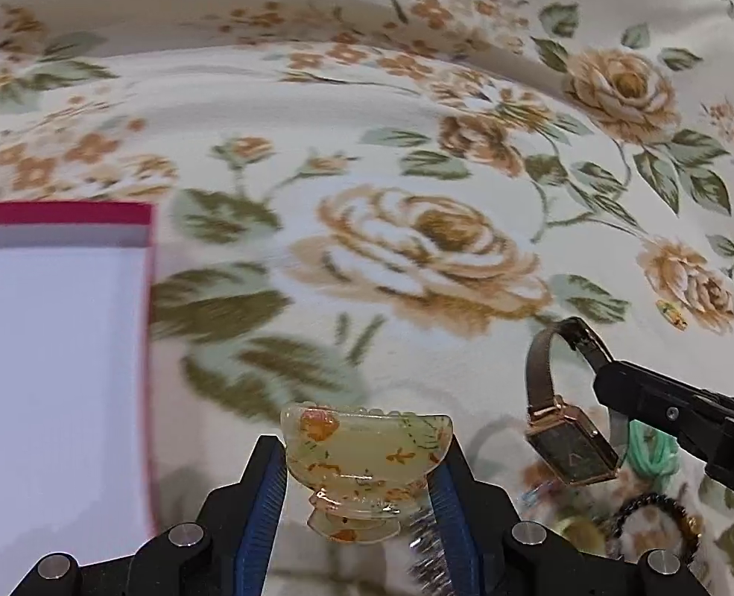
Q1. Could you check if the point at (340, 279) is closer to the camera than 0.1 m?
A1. No

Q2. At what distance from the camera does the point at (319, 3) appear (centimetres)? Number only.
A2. 35.3

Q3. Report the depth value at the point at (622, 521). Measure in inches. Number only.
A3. 7.5

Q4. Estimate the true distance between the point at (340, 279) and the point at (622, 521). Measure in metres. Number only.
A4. 0.199

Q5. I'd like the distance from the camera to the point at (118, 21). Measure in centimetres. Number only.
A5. 30.0

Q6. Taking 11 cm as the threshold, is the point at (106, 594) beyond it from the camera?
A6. No

